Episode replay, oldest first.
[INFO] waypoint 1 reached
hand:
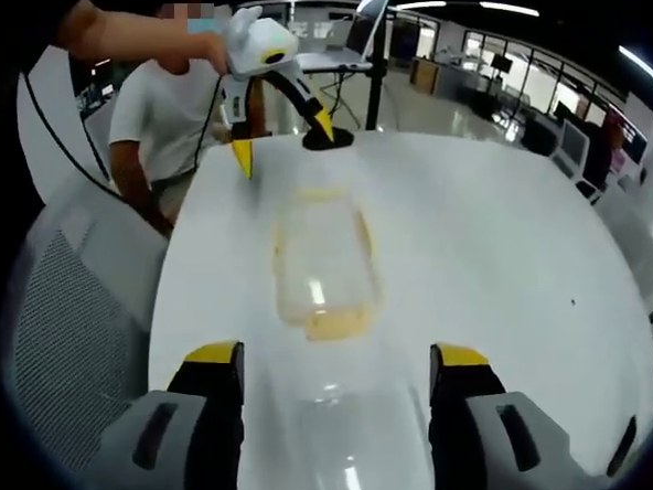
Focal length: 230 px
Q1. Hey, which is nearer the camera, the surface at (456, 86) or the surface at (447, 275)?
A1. surface at (447, 275)

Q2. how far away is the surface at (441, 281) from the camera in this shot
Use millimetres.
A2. 246

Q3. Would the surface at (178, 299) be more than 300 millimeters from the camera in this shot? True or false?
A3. false

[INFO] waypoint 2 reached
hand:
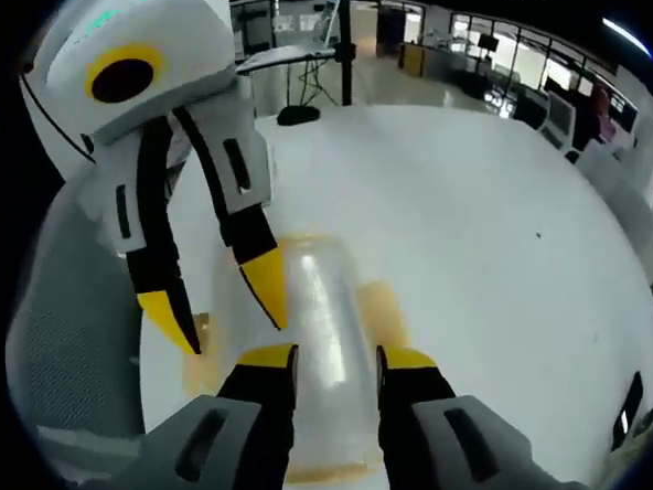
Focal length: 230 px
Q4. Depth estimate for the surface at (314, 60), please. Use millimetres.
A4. 476

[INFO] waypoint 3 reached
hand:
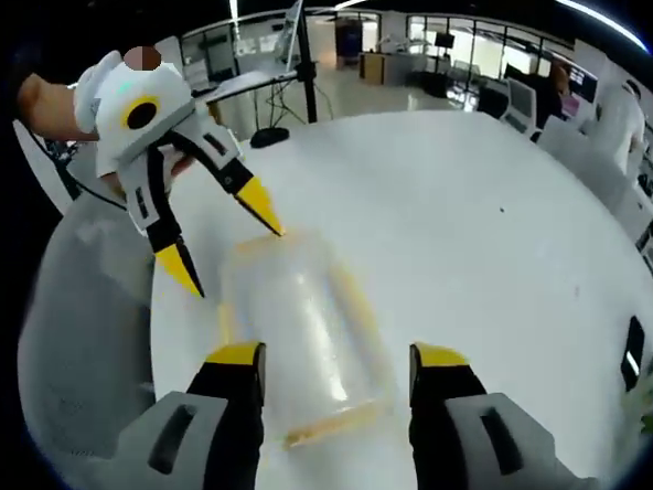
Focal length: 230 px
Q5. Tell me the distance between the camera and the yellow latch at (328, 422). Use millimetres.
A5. 171

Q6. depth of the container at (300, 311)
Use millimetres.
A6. 250

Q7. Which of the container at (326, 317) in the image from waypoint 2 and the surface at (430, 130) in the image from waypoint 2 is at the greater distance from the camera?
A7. surface at (430, 130) in the image from waypoint 2

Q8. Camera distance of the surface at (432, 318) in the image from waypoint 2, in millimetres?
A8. 211

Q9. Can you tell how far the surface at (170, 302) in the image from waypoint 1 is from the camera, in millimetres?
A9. 221

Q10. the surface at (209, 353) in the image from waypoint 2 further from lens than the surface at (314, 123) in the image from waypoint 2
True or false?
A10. false

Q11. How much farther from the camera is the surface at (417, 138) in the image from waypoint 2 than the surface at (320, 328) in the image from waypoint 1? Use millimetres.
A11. 215

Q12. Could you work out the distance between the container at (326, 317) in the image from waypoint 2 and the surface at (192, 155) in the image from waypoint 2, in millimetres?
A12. 462

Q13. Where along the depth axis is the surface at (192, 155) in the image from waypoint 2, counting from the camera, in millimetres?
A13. 439

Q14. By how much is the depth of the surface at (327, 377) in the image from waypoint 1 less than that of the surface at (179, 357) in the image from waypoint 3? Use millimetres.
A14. 31

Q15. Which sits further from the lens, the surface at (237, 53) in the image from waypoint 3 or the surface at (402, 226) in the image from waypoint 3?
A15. surface at (237, 53) in the image from waypoint 3

